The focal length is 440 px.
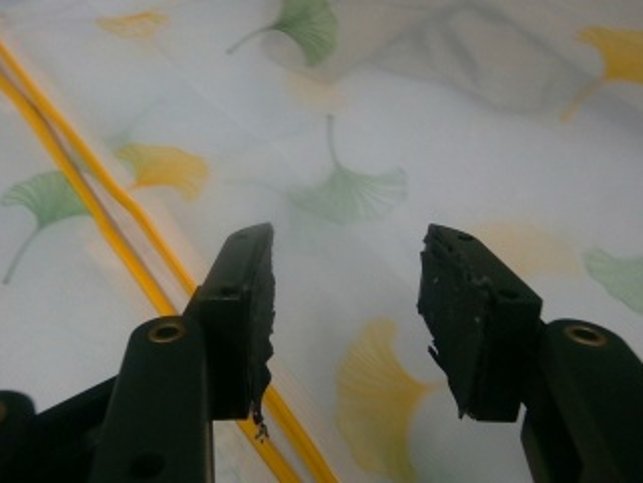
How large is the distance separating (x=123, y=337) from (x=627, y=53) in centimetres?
31.8

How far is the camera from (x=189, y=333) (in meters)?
0.07

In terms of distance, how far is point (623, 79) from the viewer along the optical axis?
25.5cm

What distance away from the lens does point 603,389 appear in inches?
2.32

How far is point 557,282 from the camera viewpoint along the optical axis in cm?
18.7

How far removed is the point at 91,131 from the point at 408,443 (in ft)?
0.70

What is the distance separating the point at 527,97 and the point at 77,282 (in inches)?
9.77

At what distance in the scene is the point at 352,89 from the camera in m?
0.25

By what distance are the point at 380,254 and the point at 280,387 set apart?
7.1 cm

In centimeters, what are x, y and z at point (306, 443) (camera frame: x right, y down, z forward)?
(-0.5, 7.0, 15.2)

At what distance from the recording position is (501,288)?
0.07 m

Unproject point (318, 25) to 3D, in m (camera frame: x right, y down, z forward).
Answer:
(-0.002, -0.139, 0.279)

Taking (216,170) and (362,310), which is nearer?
(362,310)

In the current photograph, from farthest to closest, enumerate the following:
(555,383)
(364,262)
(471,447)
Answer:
(364,262) > (471,447) > (555,383)

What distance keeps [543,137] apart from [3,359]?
10.52 inches

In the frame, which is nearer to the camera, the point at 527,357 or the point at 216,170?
the point at 527,357

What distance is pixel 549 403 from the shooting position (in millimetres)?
66

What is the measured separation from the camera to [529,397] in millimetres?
73

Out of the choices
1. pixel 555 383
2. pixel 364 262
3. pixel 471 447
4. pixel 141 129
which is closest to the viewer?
pixel 555 383

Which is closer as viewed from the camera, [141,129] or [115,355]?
[115,355]

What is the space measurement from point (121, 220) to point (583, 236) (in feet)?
0.69

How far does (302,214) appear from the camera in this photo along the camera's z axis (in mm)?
203

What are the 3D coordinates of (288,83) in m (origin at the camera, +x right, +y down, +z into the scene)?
(-0.019, -0.091, 0.250)
